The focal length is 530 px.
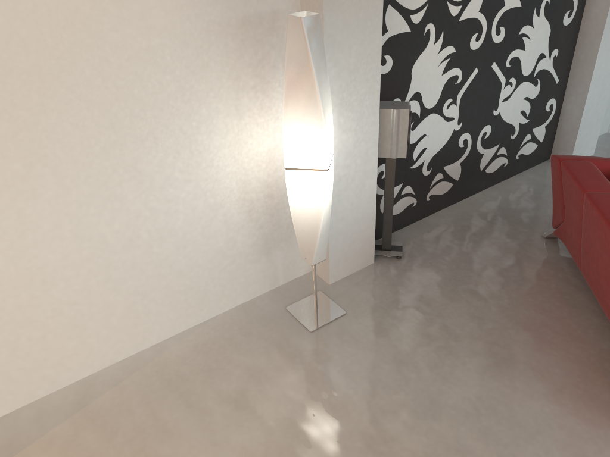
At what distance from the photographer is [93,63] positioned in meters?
2.30

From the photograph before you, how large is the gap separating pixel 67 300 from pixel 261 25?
5.65 ft

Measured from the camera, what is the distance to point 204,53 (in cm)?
257

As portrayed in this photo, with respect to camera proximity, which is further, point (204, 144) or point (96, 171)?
point (204, 144)

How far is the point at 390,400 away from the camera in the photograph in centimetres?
274

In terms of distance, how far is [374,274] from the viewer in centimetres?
364

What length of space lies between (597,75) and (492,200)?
1.40 m

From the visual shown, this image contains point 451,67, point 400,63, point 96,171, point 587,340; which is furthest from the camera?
point 451,67

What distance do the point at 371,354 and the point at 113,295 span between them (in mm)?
1467

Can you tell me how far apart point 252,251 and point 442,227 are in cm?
162

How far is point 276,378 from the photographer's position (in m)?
2.90

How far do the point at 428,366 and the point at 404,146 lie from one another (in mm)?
1340

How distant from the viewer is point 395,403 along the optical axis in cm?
273

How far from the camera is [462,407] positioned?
8.81ft

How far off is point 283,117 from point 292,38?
37cm

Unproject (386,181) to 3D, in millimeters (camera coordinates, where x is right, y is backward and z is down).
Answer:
(544, -3510, -315)

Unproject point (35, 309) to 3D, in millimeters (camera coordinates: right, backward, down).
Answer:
(-1337, -2620, 403)

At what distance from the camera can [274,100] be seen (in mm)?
2920

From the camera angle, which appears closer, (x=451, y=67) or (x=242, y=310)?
(x=242, y=310)

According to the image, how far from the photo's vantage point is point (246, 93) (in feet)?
9.18

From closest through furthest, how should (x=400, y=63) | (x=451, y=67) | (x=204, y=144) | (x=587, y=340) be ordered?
(x=204, y=144), (x=587, y=340), (x=400, y=63), (x=451, y=67)

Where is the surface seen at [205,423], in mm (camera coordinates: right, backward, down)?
(-505, -2672, 987)

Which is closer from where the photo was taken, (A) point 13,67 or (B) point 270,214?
(A) point 13,67
